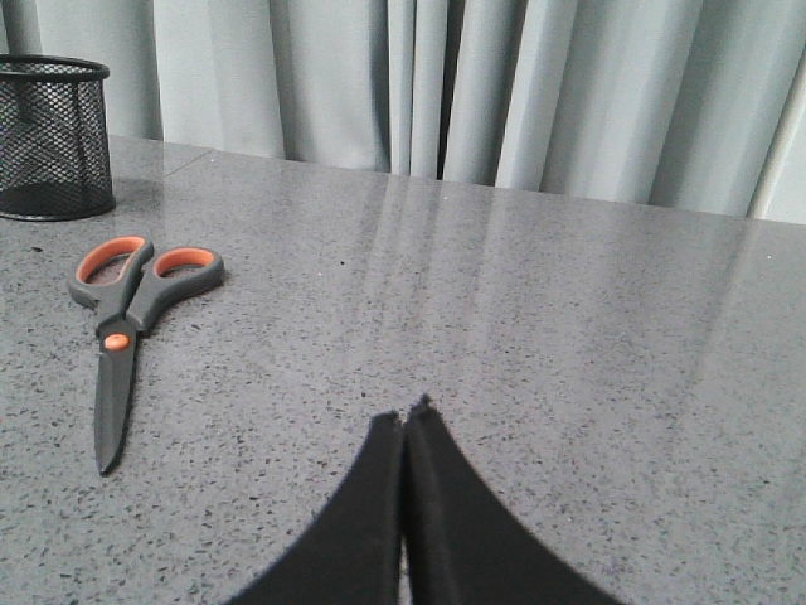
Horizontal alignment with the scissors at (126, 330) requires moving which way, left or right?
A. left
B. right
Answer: A
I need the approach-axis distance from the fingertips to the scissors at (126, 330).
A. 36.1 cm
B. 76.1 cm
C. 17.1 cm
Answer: C
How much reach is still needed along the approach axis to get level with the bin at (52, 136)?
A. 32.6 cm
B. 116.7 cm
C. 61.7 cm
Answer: A
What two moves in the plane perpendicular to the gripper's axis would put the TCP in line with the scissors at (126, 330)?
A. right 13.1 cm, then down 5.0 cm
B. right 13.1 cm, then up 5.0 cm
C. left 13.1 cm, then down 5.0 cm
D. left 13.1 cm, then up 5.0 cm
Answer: C
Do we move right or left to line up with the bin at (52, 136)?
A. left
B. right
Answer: A
